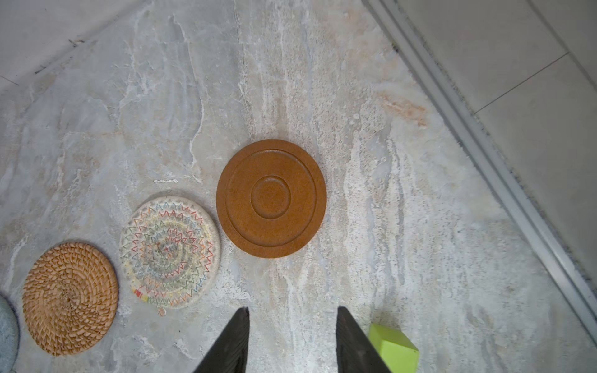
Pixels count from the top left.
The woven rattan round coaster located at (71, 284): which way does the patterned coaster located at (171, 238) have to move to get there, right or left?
Left.

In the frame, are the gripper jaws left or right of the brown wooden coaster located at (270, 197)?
Right.

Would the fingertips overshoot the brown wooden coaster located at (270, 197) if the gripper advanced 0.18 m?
Yes.

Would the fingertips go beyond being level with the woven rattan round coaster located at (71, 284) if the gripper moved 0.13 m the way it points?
Yes.

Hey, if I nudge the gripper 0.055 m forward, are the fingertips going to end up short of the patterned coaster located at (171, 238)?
Yes.

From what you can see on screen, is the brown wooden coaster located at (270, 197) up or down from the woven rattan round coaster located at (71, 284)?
Up.

